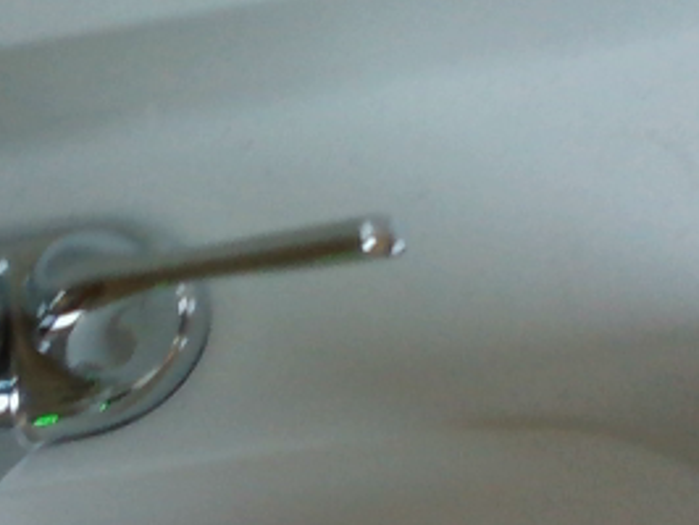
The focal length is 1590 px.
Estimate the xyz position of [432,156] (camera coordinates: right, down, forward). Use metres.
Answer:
(0.019, -0.025, 0.383)

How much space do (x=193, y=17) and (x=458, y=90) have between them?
0.268ft

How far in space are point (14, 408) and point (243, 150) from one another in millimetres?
83

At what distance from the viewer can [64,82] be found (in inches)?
13.83

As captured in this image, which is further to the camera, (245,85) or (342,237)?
(245,85)

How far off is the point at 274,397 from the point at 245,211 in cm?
4.5

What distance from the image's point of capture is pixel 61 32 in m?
0.325

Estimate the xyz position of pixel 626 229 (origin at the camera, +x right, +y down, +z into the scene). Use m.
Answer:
(0.064, -0.008, 0.383)

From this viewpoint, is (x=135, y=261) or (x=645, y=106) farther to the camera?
(x=645, y=106)

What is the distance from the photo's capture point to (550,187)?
38.3 cm

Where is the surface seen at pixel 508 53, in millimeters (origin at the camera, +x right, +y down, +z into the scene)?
(37, -49, 384)

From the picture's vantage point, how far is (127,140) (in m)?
0.380

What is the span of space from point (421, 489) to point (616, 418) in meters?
0.048

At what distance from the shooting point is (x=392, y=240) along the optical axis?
307 millimetres

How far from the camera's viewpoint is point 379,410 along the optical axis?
375 mm

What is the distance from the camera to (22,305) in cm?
34.0

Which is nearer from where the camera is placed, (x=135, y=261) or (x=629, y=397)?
(x=135, y=261)

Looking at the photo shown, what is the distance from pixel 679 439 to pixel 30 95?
6.63 inches

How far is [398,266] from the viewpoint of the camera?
379mm

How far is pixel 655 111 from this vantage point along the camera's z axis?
15.22 inches

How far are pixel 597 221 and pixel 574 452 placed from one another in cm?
5.5
